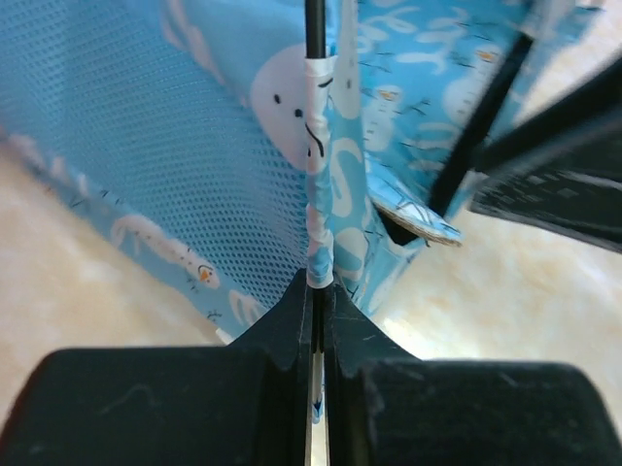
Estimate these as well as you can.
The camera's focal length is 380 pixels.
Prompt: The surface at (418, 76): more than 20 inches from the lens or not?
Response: no

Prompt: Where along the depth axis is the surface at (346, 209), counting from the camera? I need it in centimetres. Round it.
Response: 13 centimetres, roughly.

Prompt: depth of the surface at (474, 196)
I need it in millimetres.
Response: About 163 millimetres.

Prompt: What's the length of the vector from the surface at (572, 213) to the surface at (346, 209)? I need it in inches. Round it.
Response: It comes to 4 inches.

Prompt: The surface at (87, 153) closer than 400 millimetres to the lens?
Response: yes

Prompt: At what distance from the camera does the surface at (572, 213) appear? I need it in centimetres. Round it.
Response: Maybe 15 centimetres.

